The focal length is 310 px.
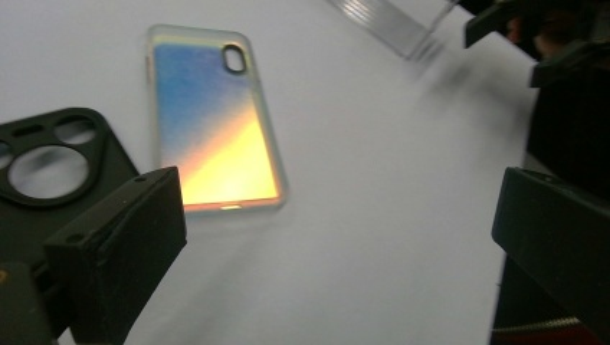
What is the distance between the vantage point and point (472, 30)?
30.0 centimetres

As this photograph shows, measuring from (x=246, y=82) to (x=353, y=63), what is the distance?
114 mm

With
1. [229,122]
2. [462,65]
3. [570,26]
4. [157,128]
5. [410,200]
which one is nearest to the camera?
[157,128]

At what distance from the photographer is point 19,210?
0.441 ft

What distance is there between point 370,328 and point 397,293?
0.03 metres

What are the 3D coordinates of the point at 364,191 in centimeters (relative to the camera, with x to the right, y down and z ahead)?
(4.2, 1.4, 22.3)

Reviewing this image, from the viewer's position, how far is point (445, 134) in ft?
0.96

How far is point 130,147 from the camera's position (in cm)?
17.8

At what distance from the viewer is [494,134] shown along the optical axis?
1.062 ft

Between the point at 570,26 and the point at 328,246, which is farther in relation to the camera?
the point at 570,26

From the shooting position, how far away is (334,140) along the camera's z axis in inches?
9.36

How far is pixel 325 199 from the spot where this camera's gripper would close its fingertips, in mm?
98

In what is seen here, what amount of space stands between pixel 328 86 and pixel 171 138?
0.453 ft

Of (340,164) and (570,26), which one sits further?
(570,26)

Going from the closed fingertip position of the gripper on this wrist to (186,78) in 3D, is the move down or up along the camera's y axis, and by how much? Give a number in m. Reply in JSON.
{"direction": "up", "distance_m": 0.068}

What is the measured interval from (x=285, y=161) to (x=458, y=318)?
0.493 feet

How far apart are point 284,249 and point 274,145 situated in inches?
2.85

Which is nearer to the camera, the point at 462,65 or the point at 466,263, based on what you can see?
the point at 466,263

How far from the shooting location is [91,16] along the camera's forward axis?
21.6cm

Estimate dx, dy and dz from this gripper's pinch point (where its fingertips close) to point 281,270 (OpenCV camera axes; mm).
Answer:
(-23, 53, 61)

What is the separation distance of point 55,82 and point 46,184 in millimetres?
68

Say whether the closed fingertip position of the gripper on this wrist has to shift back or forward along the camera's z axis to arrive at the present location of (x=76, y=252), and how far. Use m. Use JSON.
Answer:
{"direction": "back", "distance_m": 0.059}

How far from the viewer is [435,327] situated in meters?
0.19

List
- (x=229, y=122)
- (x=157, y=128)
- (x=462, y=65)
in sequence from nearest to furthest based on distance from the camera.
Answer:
(x=157, y=128) → (x=229, y=122) → (x=462, y=65)

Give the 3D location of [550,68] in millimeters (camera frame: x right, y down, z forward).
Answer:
(188, -80, 237)

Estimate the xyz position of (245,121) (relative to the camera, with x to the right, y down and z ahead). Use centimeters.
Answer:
(-4.1, -3.6, 21.7)

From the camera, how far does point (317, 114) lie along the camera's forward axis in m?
0.25
